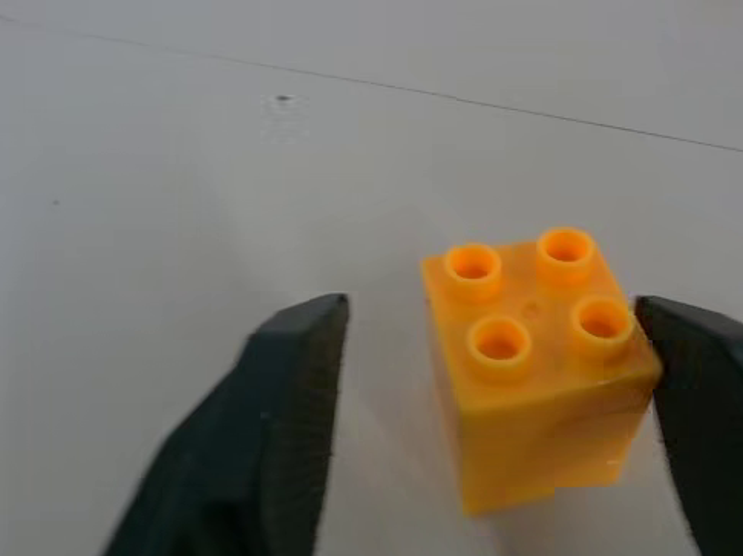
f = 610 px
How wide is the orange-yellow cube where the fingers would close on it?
approximately 3.3cm
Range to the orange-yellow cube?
approximately 9.2cm
